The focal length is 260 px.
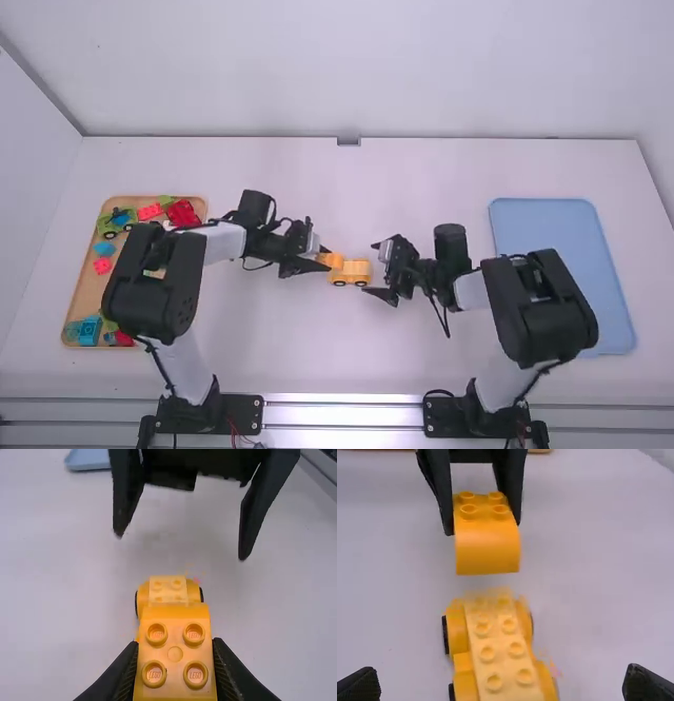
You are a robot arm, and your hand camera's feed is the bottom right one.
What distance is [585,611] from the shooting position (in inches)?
8.49

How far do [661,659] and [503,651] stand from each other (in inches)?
5.21

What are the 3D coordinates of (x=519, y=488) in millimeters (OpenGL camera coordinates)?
(8, 46, -139)

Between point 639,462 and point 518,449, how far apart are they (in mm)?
442

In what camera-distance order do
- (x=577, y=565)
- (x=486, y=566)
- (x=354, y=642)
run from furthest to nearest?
1. (x=577, y=565)
2. (x=354, y=642)
3. (x=486, y=566)

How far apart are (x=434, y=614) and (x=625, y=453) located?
1.648 feet

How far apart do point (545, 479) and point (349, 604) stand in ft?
1.02

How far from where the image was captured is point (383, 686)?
0.15 m

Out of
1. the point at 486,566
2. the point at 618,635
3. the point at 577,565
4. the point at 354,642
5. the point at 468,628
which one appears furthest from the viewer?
the point at 577,565

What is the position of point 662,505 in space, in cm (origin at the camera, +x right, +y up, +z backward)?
(22.5, 10.0, -37.3)

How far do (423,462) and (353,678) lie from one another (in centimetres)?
13.8

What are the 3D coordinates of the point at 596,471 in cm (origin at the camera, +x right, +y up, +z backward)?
(15.0, 17.1, -42.9)

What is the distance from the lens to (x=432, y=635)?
0.598 ft

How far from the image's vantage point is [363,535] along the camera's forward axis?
0.820 feet

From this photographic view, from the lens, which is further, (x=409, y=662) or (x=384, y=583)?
(x=384, y=583)

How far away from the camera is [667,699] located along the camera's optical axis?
0.07m

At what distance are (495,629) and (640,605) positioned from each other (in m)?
0.15

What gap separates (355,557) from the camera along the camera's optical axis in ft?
0.75

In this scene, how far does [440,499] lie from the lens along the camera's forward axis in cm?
13.0

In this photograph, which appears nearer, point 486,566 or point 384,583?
point 486,566

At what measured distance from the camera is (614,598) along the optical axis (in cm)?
23.0

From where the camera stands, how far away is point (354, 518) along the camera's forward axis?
266 mm

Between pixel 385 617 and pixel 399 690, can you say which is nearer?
pixel 399 690
